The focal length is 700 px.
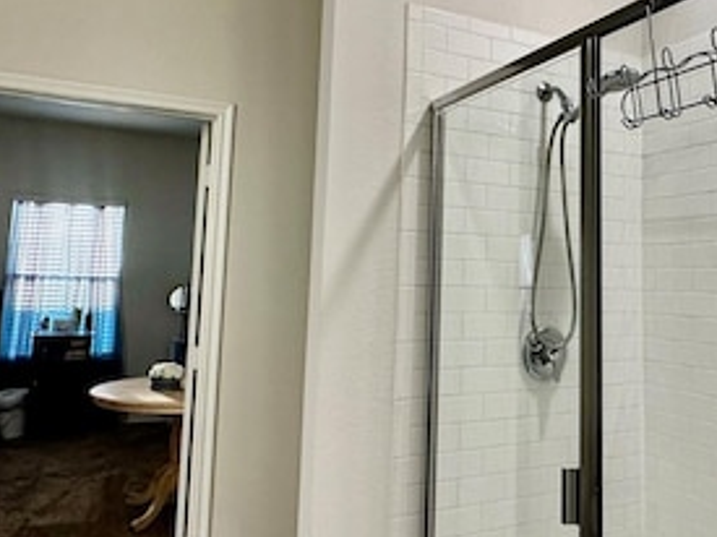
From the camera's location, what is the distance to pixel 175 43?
2654 millimetres

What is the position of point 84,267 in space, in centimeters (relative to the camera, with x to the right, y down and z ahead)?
(-230, -5, 652)

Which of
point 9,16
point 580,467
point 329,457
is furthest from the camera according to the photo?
point 9,16

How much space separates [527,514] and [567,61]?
1155 mm

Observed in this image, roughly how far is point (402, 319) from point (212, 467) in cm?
118

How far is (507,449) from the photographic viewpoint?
1.86m

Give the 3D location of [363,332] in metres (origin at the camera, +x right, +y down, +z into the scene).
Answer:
(0.03, 0.16, 1.85)

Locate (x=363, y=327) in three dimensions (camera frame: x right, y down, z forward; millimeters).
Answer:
(28, 143, 1849)

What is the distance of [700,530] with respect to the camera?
74.8 inches

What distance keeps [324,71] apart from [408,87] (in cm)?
23

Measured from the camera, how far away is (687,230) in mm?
1924

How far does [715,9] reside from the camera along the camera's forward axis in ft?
6.17

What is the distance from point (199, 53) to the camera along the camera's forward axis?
8.79 ft

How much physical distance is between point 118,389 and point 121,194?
9.70 ft

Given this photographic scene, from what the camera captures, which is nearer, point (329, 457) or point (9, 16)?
point (329, 457)

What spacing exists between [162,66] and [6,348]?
441cm

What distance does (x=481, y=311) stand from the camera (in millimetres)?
1889

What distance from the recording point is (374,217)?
73.0 inches

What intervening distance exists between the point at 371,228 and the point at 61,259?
17.3 feet

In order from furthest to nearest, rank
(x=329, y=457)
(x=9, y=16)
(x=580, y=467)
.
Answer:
1. (x=9, y=16)
2. (x=329, y=457)
3. (x=580, y=467)

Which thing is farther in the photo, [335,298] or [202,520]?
[202,520]

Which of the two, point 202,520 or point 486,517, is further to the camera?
point 202,520

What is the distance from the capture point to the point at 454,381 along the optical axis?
74.0 inches
